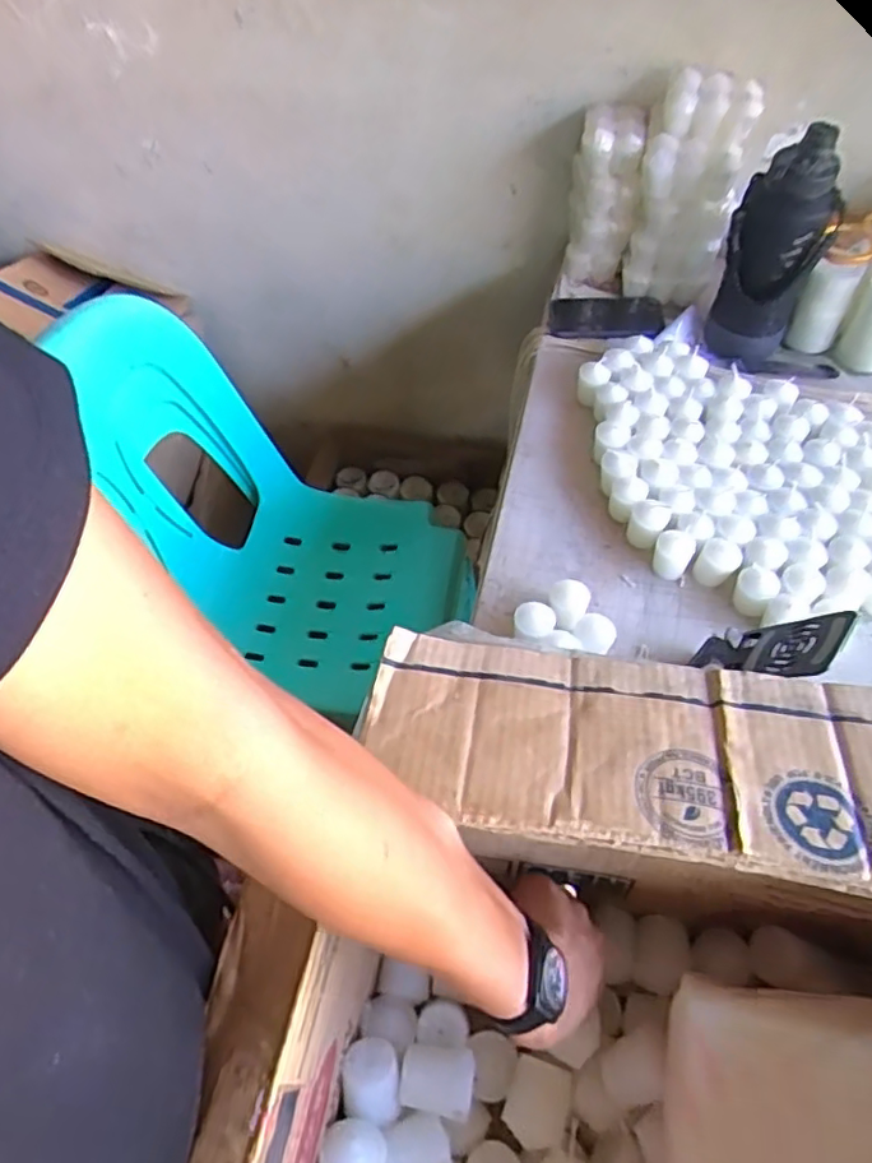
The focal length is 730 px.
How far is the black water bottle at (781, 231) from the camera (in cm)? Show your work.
Opposite edges: (834, 124), (717, 358)
Physical size ≈ 32.6 cm
Size in pixels = √((834 − 717)² + (358 − 124)²) = 262 px
Depth = focal length × physical size / size in pixels = 730 × 32.6 / 262 = 90.8 cm
